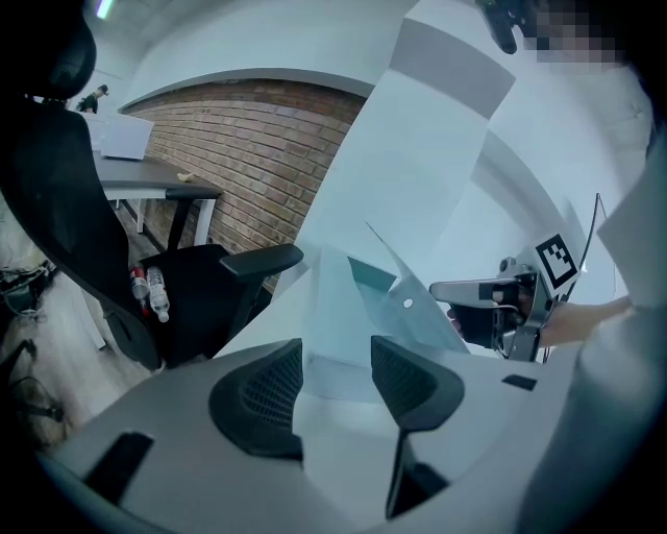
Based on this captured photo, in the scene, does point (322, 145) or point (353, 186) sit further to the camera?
point (322, 145)

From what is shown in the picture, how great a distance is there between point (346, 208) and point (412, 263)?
0.269 m

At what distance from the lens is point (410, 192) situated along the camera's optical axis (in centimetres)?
42.0

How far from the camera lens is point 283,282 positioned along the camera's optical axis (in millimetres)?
564

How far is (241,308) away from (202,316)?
232mm

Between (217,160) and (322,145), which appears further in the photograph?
(217,160)

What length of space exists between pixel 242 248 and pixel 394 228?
760 millimetres

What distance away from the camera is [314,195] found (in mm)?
656

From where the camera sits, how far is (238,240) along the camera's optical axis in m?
0.769

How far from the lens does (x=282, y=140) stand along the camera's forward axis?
1.993 ft

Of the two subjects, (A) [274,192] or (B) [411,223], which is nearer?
(B) [411,223]

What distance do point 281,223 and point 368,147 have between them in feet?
1.622

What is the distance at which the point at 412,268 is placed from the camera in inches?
18.58

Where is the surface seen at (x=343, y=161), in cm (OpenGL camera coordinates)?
(2.1, 32.0, -43.3)

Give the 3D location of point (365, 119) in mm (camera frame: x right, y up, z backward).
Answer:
(90, 457, -385)

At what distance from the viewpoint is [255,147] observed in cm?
63.1

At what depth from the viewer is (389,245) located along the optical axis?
46.9cm

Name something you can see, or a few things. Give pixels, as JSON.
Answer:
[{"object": "folder", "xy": [349, 304]}]
